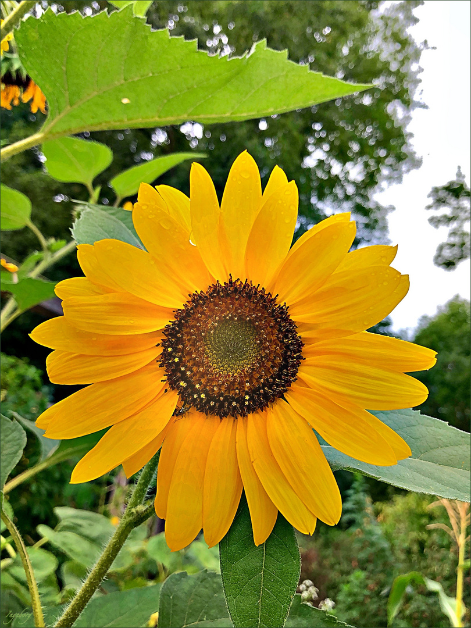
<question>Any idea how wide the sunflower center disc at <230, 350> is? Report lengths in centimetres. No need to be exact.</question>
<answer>6 centimetres</answer>
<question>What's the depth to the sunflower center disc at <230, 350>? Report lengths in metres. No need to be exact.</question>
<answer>0.29 metres</answer>
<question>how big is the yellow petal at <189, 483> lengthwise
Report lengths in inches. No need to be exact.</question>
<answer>2 inches</answer>
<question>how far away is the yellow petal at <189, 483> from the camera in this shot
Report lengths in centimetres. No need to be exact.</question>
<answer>26 centimetres</answer>
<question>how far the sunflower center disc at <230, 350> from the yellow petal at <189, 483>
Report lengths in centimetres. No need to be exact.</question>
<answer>6 centimetres</answer>
